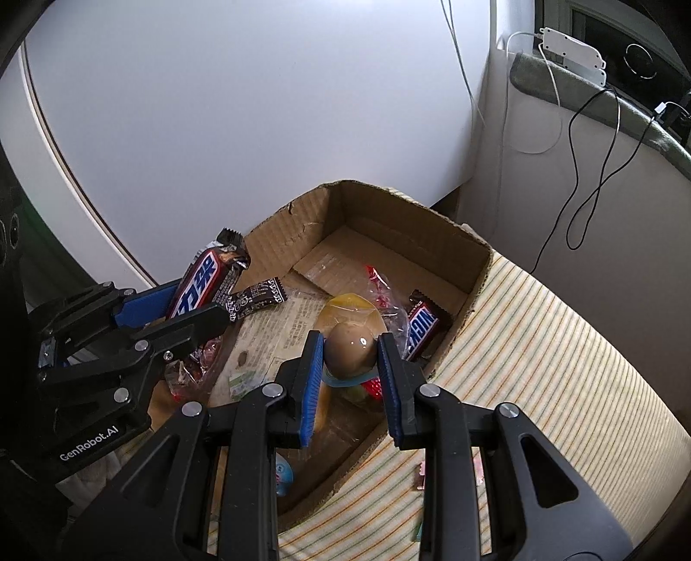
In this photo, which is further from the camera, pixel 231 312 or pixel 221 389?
pixel 231 312

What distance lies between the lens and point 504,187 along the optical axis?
1.609ft

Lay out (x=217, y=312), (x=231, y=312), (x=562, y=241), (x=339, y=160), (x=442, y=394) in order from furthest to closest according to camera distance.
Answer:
(x=562, y=241)
(x=339, y=160)
(x=231, y=312)
(x=217, y=312)
(x=442, y=394)

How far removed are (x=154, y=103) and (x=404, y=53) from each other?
278mm

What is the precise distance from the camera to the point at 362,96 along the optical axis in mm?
250

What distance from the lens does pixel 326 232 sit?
0.28 meters

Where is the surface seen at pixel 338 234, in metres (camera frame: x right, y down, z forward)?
(-0.008, -0.040, 0.279)

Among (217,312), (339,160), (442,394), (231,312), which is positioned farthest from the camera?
(339,160)

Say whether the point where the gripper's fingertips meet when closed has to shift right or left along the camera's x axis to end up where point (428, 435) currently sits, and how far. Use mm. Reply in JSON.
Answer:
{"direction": "right", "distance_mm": 23}

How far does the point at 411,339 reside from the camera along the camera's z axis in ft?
0.59

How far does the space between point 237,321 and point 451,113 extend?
1.445 ft

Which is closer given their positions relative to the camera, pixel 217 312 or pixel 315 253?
pixel 217 312

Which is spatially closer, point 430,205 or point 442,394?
point 442,394

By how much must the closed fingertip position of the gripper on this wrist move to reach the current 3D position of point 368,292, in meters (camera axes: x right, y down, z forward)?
(0.013, -0.024, 0.041)

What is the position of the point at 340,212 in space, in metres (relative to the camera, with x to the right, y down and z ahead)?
(-0.006, -0.063, 0.275)

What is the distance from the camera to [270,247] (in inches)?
9.13

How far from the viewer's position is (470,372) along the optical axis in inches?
7.19

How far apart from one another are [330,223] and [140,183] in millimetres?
189

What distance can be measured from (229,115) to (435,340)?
243 millimetres

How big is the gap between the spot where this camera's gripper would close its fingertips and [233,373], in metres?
0.09

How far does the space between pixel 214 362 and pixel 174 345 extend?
8.3cm

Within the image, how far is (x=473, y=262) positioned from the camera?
19.5 cm

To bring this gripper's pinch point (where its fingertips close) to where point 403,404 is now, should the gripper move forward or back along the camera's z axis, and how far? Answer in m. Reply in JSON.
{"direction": "back", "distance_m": 0.056}

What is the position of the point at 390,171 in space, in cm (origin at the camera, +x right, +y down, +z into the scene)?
(6.3, -14.6, 36.2)

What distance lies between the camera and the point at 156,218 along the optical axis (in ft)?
0.60

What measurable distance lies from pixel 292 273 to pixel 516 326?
21.6 cm

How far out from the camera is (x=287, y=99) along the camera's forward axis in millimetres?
202
